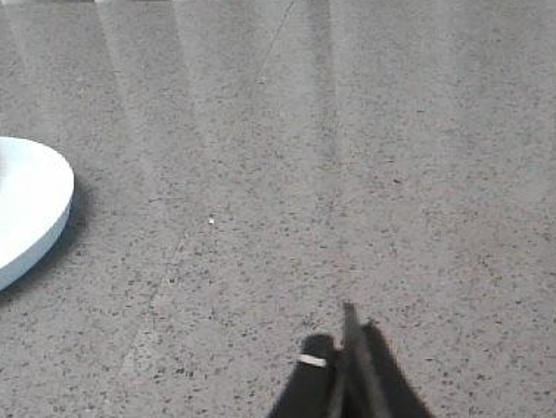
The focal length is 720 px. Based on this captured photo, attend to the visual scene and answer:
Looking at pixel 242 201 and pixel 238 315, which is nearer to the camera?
pixel 238 315

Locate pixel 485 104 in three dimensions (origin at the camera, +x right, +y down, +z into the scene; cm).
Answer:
(15.3, -7.7, 52.5)

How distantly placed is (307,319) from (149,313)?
8.1 cm

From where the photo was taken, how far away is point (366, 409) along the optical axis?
88 mm

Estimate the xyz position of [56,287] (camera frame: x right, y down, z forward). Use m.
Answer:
(-0.117, 0.041, 0.401)

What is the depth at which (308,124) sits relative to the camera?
1.725 ft

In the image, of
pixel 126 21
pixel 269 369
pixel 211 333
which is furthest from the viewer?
pixel 126 21

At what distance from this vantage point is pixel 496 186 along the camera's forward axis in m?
0.435

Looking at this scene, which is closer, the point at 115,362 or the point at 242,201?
the point at 115,362

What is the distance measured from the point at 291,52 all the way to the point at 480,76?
0.561 ft

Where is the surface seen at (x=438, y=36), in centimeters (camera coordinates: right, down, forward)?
(14.5, -15.6, 64.5)

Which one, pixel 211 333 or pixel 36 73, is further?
pixel 36 73

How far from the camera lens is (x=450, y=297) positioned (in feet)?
1.179

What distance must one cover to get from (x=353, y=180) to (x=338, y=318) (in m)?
0.126

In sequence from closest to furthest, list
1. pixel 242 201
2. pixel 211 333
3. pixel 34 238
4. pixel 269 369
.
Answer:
pixel 269 369 → pixel 211 333 → pixel 34 238 → pixel 242 201

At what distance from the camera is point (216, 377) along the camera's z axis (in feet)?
1.097

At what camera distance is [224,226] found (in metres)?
0.431

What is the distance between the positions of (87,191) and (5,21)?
0.386 meters

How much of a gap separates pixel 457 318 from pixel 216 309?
0.120 metres

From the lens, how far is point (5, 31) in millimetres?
753

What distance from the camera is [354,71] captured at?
1.961 feet

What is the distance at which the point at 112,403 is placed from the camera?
32.8cm

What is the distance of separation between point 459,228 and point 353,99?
18.2 cm
